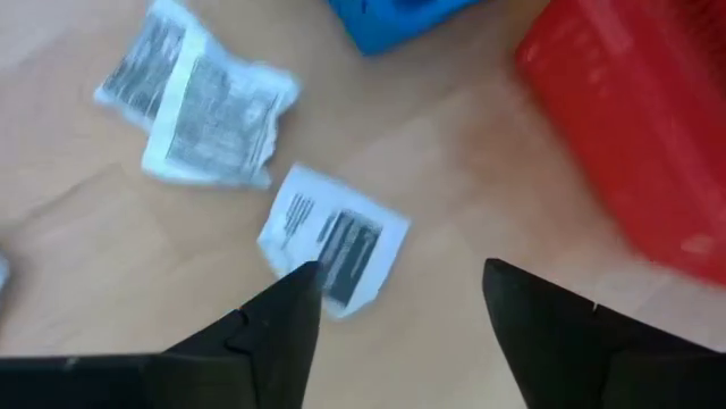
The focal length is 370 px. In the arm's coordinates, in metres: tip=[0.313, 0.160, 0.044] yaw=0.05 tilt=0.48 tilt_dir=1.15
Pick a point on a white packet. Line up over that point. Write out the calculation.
White packet: at (335, 238)
Going straight down, the gripper lands at: (364, 262)
Offset right in the image ≈ -0.014 m
Offset up in the image ≈ 0.010 m
Image right, in the arm's axes = (cos(yaw), sin(yaw)) = (cos(0.05), sin(0.05)) = (0.999, 0.050)
Image up, in the arm's axes = (-sin(yaw), cos(yaw)) = (-0.050, 0.999)
Move = offset right · image right + offset up · image up = -0.014 · (0.999, 0.050) + 0.010 · (-0.050, 0.999) = (-0.014, 0.009) m
New position = tip + move = (0.313, 0.160) + (-0.014, 0.009) = (0.299, 0.169) m
Length of the move = √((-0.014)² + 0.009²) = 0.017 m
Already lined up (within 0.02 m)? 0.017 < 0.02, so yes
